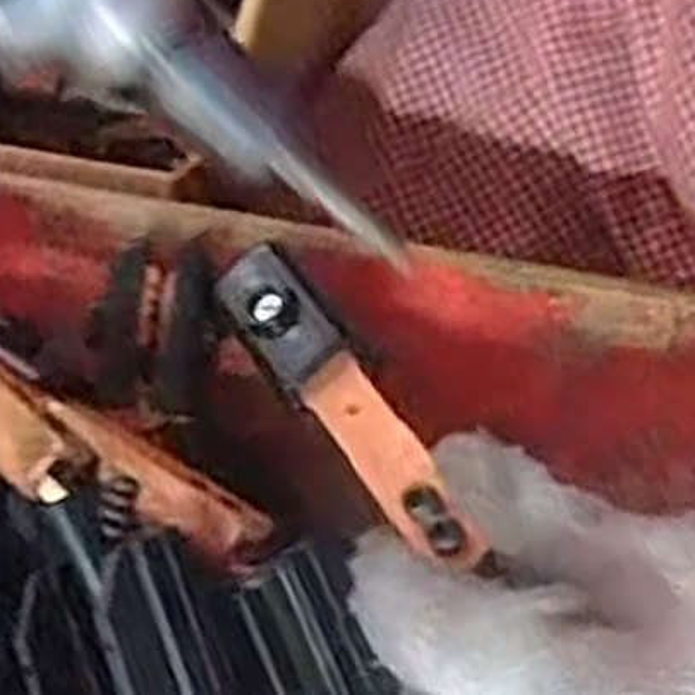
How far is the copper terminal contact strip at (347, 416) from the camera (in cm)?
29.2
